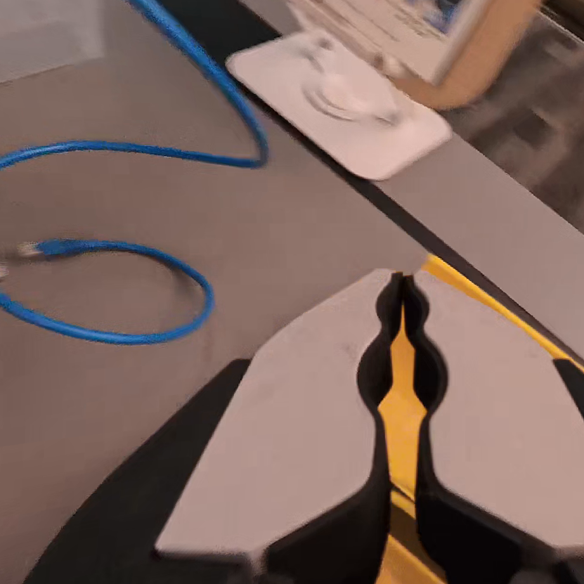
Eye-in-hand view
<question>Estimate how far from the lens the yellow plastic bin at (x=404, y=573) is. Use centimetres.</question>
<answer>33.1</answer>
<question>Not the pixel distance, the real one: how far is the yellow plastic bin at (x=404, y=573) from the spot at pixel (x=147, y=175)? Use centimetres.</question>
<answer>39.4</answer>
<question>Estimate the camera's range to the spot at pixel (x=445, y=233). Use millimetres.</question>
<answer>512</answer>
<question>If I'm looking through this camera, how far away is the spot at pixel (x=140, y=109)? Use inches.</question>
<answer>21.7</answer>
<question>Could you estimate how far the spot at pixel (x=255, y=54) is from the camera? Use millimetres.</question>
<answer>622</answer>
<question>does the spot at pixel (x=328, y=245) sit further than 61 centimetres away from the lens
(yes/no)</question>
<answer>no</answer>
